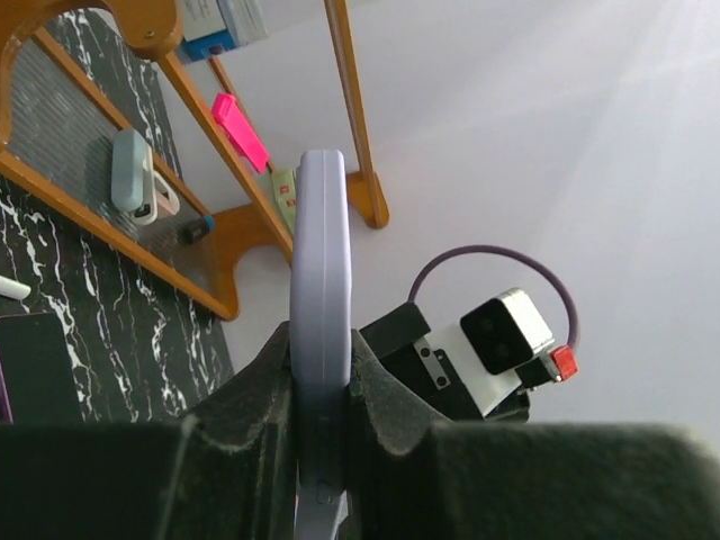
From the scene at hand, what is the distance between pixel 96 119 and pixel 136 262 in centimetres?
16.1

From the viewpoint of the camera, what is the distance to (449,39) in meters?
0.815

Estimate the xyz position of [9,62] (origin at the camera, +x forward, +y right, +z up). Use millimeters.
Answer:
(336, -256, 152)

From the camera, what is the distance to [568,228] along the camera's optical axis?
2.625 feet

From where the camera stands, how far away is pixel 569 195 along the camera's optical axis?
0.801 metres

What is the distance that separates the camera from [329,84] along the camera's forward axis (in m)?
0.830

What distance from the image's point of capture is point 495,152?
0.809 metres

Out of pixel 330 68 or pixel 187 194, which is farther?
pixel 330 68

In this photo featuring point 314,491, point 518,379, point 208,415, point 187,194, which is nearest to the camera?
point 208,415

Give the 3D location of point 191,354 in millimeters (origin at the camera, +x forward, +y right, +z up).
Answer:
(627, -222, -112)

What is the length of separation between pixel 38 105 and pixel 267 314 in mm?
470

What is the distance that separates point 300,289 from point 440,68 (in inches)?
31.66

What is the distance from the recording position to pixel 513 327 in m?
0.294

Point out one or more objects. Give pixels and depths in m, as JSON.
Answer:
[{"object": "phone", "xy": [321, 281], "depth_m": 0.101}]

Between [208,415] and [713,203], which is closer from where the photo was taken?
[208,415]

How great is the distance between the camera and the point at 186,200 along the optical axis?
72.0 centimetres

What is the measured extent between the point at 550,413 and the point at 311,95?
2.166 feet

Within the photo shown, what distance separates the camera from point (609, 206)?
79.7 cm
